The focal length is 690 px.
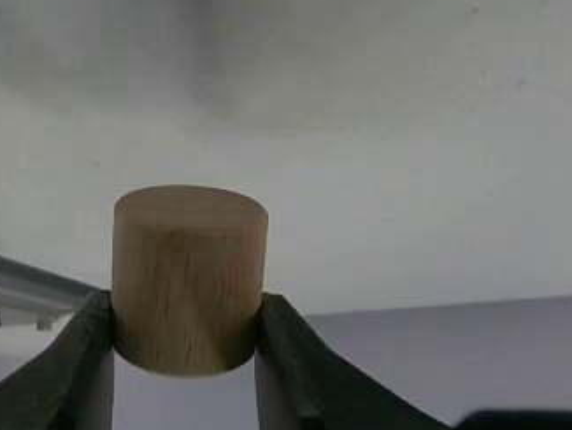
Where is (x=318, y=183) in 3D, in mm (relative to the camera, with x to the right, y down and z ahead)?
(10, -10, 222)

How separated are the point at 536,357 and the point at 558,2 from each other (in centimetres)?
43.6

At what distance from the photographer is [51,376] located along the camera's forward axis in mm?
91

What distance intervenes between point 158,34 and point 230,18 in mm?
14

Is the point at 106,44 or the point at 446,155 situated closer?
the point at 106,44

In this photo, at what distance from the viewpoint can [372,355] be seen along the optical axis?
54.0cm

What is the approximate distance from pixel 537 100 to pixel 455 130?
0.02 meters

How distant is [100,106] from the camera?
15.6 cm

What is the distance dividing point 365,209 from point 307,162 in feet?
0.20

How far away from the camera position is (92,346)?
0.11 meters

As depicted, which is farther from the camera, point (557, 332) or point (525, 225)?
point (557, 332)

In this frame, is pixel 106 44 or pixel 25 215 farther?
pixel 25 215

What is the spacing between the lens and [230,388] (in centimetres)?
54.8

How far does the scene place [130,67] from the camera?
13.9cm

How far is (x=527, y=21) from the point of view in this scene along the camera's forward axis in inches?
5.30

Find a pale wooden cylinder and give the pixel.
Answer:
[188, 276]

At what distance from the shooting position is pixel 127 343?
0.13 m

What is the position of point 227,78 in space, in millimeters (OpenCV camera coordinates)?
(-13, -29, 147)
